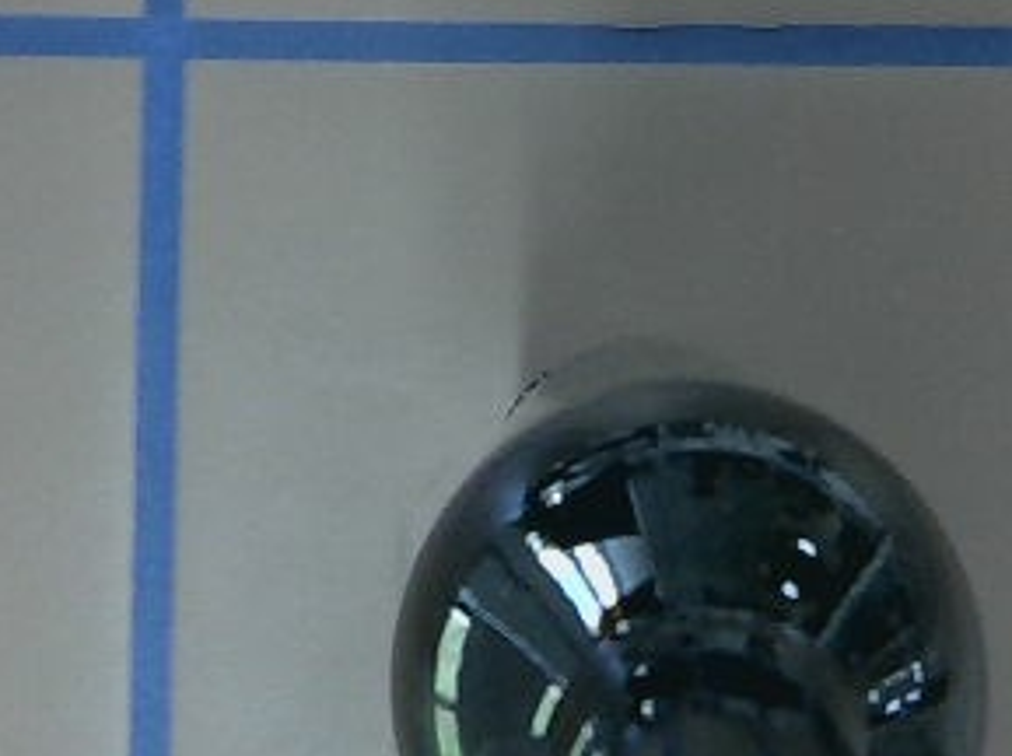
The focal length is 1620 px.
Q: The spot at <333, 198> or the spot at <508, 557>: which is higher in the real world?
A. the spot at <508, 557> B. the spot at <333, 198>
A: A
